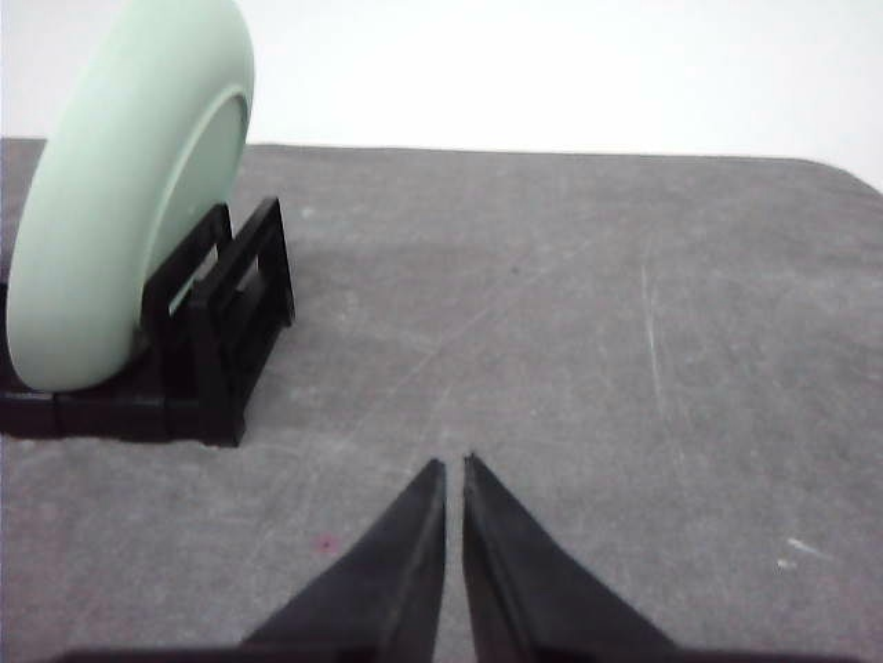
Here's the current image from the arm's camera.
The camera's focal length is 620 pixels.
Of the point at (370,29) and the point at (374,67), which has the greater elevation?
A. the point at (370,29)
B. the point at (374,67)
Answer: A. the point at (370,29)
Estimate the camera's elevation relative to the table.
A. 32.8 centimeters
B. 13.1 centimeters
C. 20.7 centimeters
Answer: C. 20.7 centimeters
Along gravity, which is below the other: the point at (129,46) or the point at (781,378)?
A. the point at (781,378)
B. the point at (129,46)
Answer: A. the point at (781,378)
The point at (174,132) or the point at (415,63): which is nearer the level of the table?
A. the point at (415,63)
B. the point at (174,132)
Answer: A. the point at (415,63)
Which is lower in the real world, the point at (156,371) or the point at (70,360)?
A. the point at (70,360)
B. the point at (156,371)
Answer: B. the point at (156,371)
